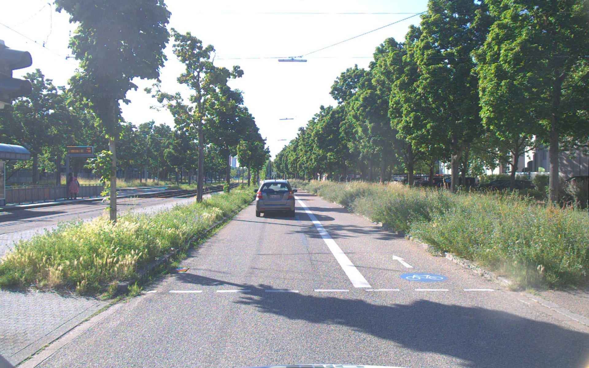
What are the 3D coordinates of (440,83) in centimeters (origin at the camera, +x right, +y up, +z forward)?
(812, 533, 2844)

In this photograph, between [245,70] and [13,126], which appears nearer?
[245,70]

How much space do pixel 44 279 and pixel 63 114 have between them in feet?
179

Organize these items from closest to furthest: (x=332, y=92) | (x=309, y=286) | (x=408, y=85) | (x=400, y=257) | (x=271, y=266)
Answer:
(x=309, y=286)
(x=271, y=266)
(x=400, y=257)
(x=408, y=85)
(x=332, y=92)

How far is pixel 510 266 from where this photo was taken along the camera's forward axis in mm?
7441

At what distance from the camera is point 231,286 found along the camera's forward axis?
7.44 meters

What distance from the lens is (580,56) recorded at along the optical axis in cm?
1878

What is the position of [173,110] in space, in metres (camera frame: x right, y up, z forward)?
(-4.90, 2.63, 19.30)

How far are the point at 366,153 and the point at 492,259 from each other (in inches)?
2041

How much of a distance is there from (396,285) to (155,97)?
15187mm

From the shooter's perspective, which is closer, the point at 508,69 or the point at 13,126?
the point at 508,69

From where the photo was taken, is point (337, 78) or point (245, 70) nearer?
point (245, 70)

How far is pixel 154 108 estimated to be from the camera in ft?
66.7

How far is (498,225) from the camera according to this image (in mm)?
8583

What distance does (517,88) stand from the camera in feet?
63.0

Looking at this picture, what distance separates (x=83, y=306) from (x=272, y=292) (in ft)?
8.04

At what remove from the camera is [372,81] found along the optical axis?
41520mm

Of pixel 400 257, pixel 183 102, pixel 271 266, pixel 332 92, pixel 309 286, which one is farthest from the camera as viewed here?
pixel 332 92

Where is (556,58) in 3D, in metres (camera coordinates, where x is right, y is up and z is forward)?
(9.71, 4.42, 18.72)

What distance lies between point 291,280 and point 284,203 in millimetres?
12226

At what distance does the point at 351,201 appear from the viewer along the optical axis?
23027 millimetres

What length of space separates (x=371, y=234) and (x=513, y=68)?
40.5 ft

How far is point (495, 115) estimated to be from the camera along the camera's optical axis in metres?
19.6
